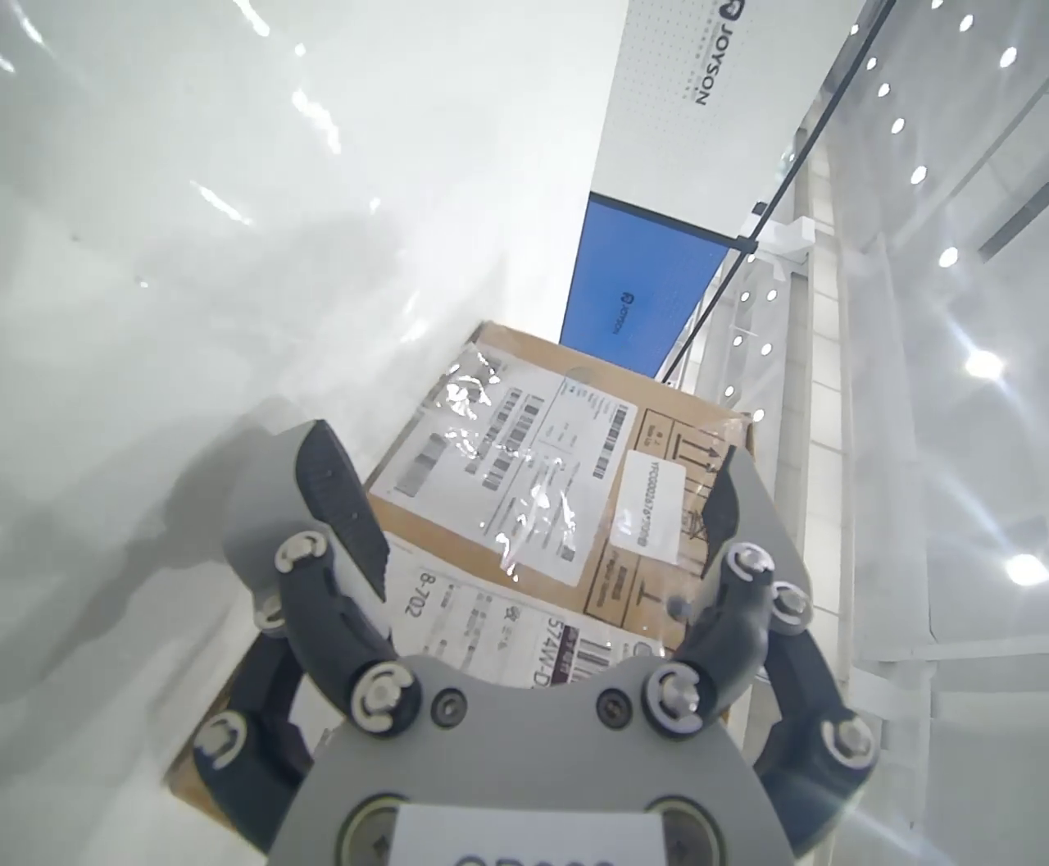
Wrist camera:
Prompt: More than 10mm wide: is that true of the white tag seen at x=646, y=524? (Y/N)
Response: Y

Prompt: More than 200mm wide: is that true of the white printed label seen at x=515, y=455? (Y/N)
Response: N

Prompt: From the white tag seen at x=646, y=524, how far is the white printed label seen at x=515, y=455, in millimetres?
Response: 67

